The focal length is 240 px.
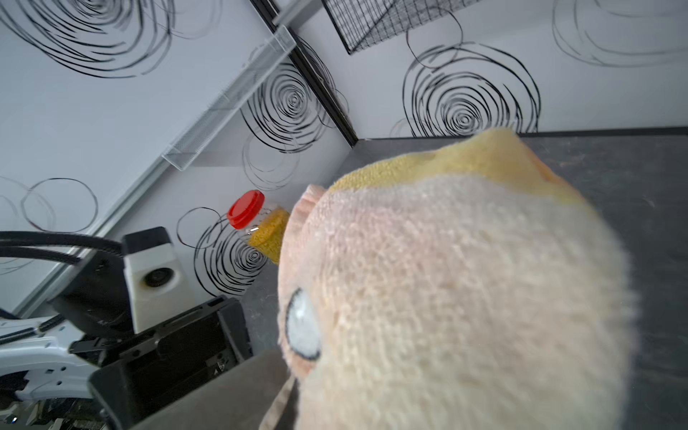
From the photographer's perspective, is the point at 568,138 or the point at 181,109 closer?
the point at 568,138

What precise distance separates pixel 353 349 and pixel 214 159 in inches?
29.98

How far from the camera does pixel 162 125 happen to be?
61.9cm

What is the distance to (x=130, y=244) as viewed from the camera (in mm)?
186

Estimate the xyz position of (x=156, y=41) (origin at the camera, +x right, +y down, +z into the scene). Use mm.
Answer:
(-439, -393, 583)

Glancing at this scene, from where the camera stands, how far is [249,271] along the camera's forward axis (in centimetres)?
82.5

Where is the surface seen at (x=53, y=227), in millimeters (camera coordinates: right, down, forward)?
(-643, 29, 543)

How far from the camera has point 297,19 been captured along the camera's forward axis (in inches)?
27.11

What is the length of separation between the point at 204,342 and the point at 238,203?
452mm

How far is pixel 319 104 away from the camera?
2.786 ft

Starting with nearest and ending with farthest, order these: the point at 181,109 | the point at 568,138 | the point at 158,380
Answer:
the point at 158,380 → the point at 568,138 → the point at 181,109

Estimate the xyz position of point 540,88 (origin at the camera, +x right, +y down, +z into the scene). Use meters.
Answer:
(0.370, -0.213, 0.435)

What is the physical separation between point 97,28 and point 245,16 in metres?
0.34

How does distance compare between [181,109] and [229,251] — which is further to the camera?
[229,251]

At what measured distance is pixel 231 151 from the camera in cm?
72.3

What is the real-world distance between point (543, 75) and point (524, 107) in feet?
0.22

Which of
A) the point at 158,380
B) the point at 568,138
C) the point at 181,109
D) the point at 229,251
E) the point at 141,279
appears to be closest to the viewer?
the point at 141,279

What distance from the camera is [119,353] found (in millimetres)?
198

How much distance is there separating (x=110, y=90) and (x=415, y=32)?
2.295ft

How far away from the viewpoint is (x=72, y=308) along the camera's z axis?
0.739ft

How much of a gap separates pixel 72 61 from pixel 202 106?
24.7cm

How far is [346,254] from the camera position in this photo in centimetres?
6.1

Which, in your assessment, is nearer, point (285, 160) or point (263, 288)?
point (263, 288)
